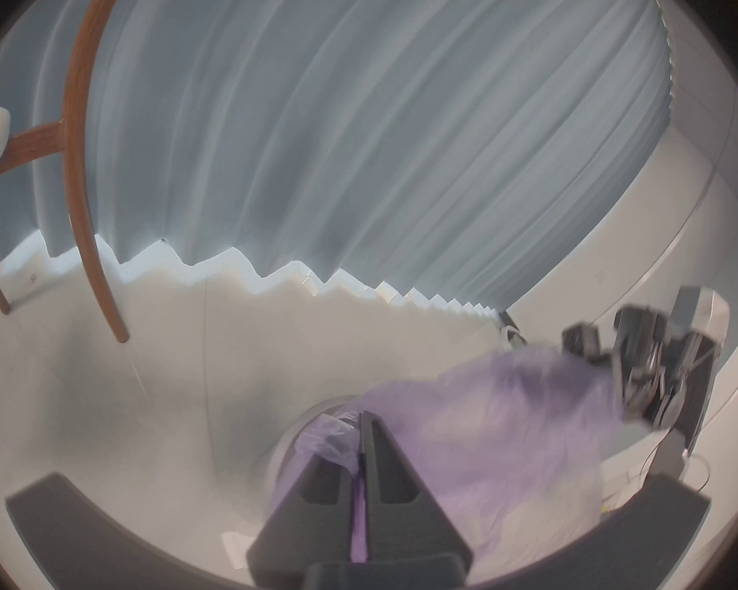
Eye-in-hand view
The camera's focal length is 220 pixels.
[request] Need depth of pixel column 515, row 309 from the camera. Round it. Reply in plain English.
[reply] Pixel column 515, row 309 lies at roughly 175 cm from the camera.
[request] How far does pixel column 407, row 167 lie from the point of view of this shot? Round it. Reply in plain English.
[reply] From where the picture was taken, pixel column 407, row 167 is about 48 cm away.
[request] Please tell me the depth of pixel column 200, row 293 as seen from the camera. Round it. Reply in plain English.
[reply] Pixel column 200, row 293 lies at roughly 46 cm from the camera.
[request] Estimate the real-world distance between pixel column 476, row 201 and pixel column 515, row 309. Round it. Reply in plain English.
[reply] The estimated distance from pixel column 515, row 309 to pixel column 476, row 201 is 148 cm.
[request] Is pixel column 476, row 201 or is pixel column 458, row 137 the farther one from the camera? Reply in plain English.
[reply] Comparing how far pixel column 476, row 201 and pixel column 458, row 137 are from the camera, the farther is pixel column 476, row 201.
